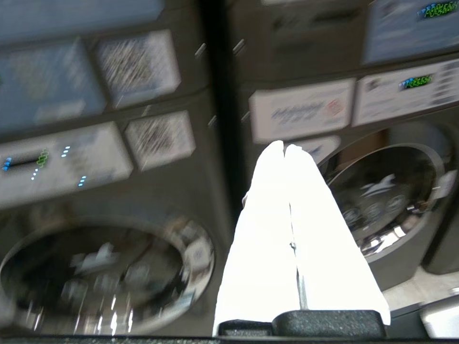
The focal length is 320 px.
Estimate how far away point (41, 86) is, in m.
0.448
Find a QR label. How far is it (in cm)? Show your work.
Location: (160, 135)
Endpoints: (130, 147), (192, 132)
Apparent size = √((192 - 130)² + (147 - 132)²) = 64 px
True size ≈ 11.3 cm
Depth = focal length × true size / apparent size = 320 × 11.3 / 64 = 56.5 cm
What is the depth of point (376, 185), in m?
0.849
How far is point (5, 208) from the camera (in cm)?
55.8
